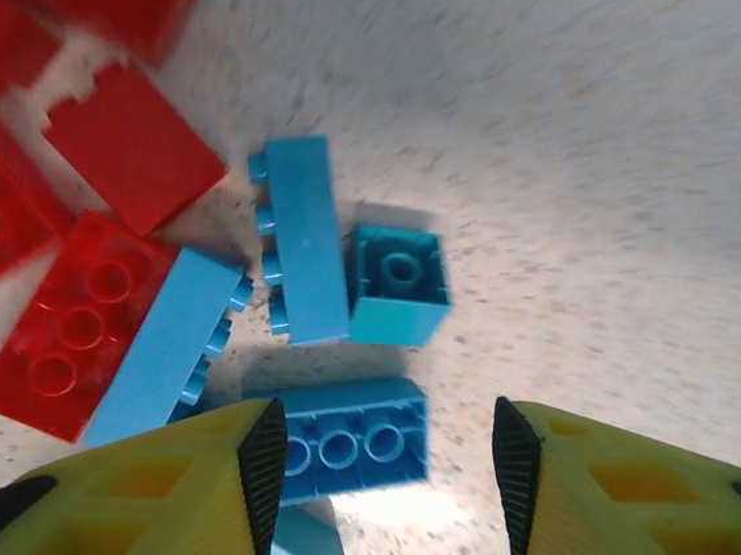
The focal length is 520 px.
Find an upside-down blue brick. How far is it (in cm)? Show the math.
Position in the image: (344, 437)
Edges: (337, 383), (351, 490)
Size in the image = √((351 − 337)² + (490 − 383)²) = 108 px
Real size ≈ 3.6 cm
Depth = focal length × real size / size in the image = 520 × 3.6 / 108 = 17.3 cm
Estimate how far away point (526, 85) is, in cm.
20.5
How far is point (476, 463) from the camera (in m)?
0.21
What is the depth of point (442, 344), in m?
0.20
